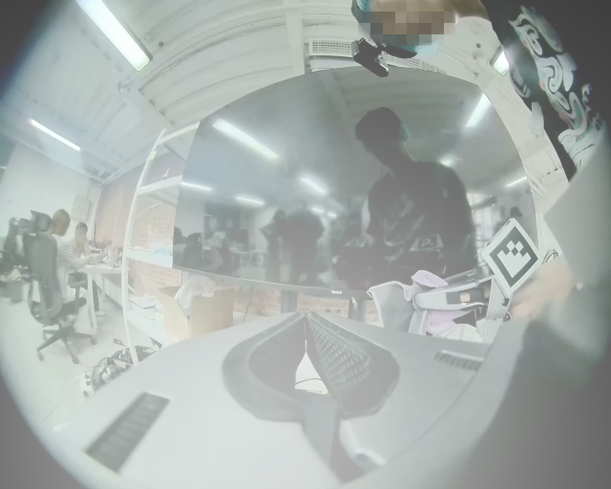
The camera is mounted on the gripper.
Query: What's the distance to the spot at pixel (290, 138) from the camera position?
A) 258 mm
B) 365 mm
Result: B
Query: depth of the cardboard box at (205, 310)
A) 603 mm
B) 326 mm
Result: A
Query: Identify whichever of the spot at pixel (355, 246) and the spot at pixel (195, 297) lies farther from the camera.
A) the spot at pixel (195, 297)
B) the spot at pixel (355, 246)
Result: A
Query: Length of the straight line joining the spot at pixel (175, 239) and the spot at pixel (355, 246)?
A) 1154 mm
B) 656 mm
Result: B
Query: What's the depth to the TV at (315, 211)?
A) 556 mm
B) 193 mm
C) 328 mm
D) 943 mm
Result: C
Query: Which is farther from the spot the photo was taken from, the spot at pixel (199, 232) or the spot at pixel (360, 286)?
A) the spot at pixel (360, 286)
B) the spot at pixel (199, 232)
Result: B
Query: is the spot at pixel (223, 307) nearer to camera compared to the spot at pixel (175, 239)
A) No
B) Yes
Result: A
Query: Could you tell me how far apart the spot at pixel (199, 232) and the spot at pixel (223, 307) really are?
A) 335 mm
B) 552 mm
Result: B
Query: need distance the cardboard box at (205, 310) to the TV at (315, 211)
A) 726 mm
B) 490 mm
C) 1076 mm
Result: A
